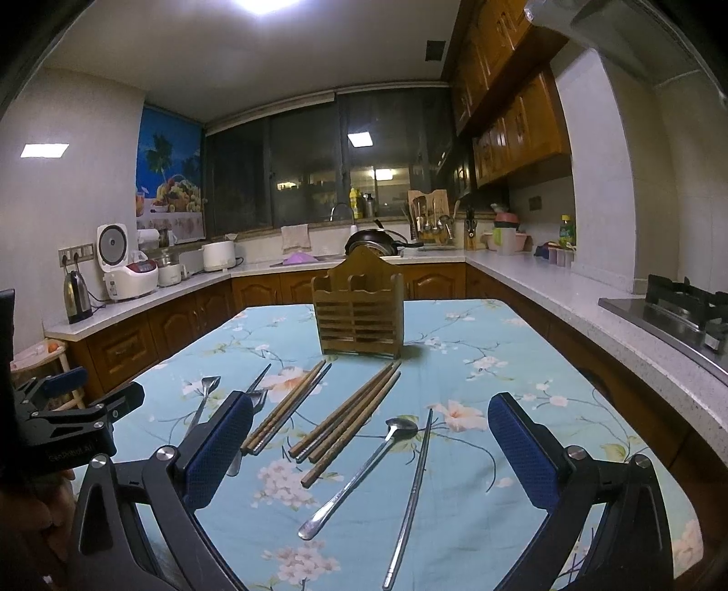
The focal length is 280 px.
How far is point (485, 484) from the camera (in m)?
0.195
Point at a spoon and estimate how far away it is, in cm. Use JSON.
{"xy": [400, 428], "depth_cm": 28.9}
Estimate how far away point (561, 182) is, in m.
1.125
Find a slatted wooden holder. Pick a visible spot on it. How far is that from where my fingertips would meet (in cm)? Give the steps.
Where the fingertips would meet: pixel (372, 389), depth ~ 12.9 cm
Slatted wooden holder: pixel (360, 298), depth ~ 45.0 cm
Forward = object depth - fingertip depth = 45.0 - 12.9 = 32.1 cm
Right of the fingertips ~ -1.7 cm
Down from the fingertips ~ -5.9 cm
Distance = sqrt(forward**2 + right**2 + down**2) = sqrt(32.1**2 + (-1.7)**2 + (-5.9)**2) = 32.7 cm
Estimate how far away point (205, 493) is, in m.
0.061
